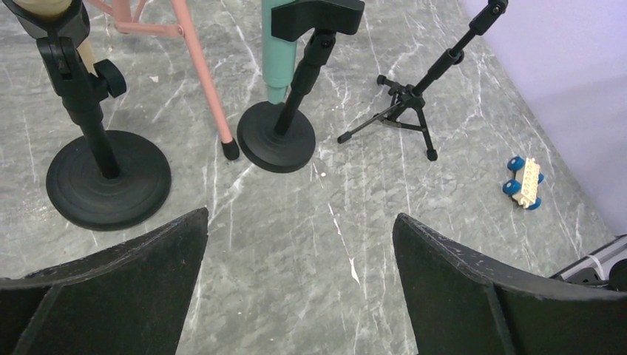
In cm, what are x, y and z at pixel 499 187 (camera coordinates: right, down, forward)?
(34.0, 1.5, 57.7)

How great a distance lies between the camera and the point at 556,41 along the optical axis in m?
0.707

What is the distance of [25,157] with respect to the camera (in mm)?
327

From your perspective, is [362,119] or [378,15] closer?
[362,119]

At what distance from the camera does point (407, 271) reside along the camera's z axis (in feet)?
0.416

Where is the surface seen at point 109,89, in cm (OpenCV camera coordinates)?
(-15.8, -7.0, 24.6)

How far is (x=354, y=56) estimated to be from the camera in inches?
23.13

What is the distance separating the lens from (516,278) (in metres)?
0.075

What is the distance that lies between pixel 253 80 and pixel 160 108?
5.56 inches

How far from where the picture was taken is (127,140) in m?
0.358

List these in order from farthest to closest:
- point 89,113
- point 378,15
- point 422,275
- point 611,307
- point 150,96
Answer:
point 378,15 > point 150,96 > point 89,113 > point 422,275 > point 611,307

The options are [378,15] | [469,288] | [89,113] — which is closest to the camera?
[469,288]

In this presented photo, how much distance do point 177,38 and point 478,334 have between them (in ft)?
1.688

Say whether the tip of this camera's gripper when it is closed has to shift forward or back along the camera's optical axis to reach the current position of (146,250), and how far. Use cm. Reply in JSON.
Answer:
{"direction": "back", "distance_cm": 5.6}

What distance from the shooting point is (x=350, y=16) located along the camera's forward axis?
0.876 ft

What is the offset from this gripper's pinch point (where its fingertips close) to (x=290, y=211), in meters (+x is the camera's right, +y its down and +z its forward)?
(-0.023, 0.023, 0.260)

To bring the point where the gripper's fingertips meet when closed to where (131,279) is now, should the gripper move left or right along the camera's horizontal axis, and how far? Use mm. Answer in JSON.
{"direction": "left", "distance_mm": 43}

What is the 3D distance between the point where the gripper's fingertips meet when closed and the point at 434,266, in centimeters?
6.7

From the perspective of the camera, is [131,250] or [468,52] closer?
[131,250]

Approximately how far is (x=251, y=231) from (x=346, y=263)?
12.6 cm

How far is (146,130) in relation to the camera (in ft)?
1.267

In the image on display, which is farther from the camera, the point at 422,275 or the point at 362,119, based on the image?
the point at 362,119

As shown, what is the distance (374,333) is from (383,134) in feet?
0.985

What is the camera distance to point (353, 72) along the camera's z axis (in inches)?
22.34

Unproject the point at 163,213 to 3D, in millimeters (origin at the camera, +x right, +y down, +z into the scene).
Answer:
(-166, 38, 354)

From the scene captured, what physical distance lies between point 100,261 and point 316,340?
1.043 feet

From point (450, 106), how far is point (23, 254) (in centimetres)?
67.3
